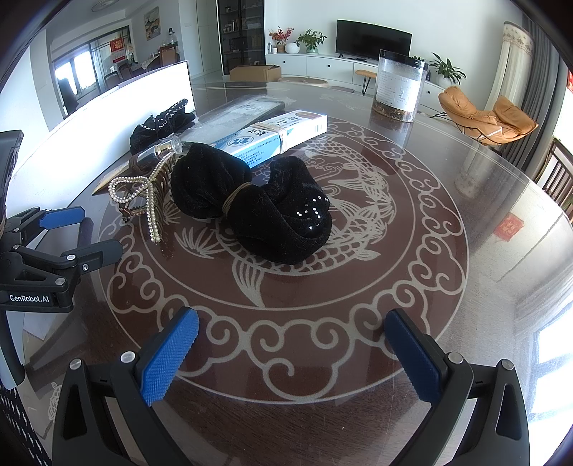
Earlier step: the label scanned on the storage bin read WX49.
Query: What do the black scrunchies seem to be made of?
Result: Fabric
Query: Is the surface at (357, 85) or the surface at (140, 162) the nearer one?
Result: surface at (140, 162)
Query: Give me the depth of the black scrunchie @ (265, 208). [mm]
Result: 116
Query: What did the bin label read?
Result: The bin label read WX49.
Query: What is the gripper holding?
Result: The gripper isn't holding anything; its jaws are open and empty.
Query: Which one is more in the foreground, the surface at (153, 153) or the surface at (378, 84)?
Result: surface at (153, 153)
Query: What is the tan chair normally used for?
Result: It is normally used for sitting on.
